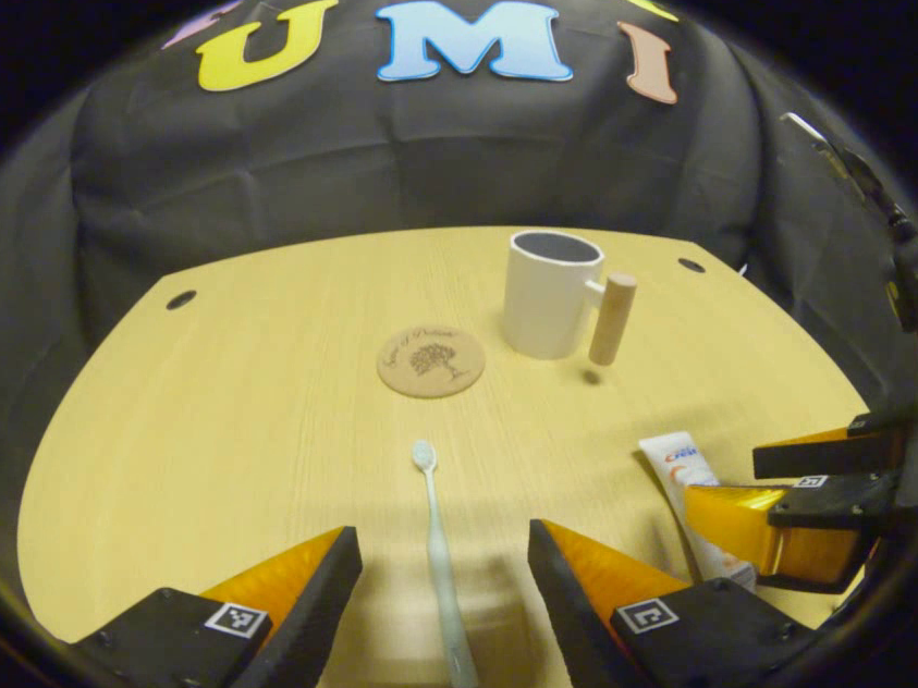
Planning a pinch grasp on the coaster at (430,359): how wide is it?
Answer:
97 mm
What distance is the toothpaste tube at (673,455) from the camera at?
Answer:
206 mm
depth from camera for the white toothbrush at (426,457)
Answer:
235 mm
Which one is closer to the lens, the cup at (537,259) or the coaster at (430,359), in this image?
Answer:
the cup
